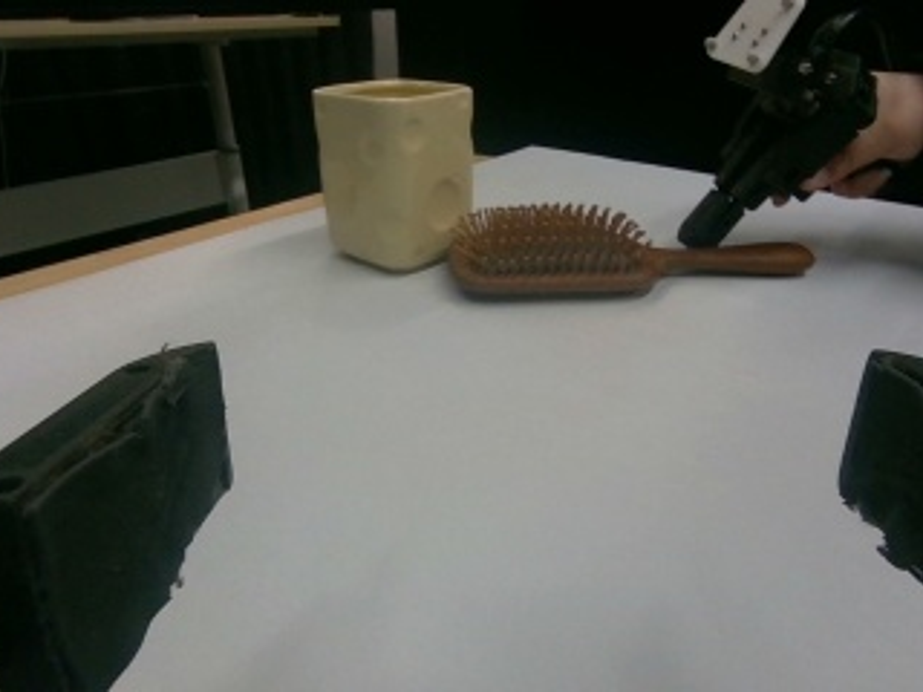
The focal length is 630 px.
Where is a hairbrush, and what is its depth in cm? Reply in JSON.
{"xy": [532, 249], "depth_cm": 37.3}
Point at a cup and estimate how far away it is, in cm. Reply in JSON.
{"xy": [393, 122], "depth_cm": 36.1}
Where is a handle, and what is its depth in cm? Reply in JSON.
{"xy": [754, 258], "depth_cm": 41.1}
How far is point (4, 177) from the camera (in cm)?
168.1
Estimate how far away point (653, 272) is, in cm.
37.7
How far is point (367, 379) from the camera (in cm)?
29.8
